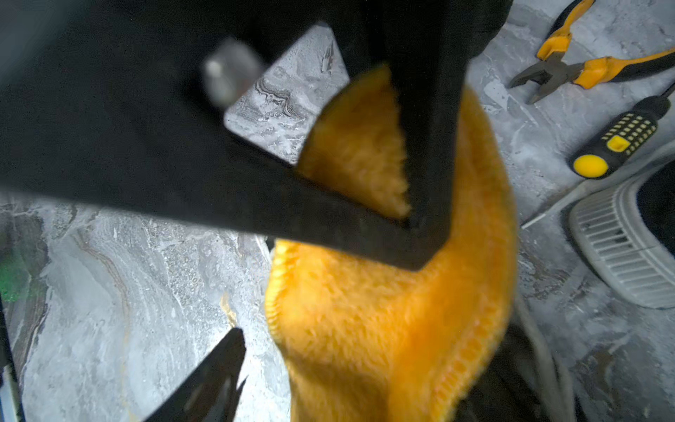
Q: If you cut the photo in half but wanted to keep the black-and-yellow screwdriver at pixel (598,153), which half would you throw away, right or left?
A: Left
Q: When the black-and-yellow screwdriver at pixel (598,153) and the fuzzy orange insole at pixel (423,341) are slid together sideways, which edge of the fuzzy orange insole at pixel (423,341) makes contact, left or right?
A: Right
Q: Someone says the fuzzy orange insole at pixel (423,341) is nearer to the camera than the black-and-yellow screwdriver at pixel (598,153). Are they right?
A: Yes
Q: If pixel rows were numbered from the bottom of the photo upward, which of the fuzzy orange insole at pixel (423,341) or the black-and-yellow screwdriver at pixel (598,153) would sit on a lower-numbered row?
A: The fuzzy orange insole
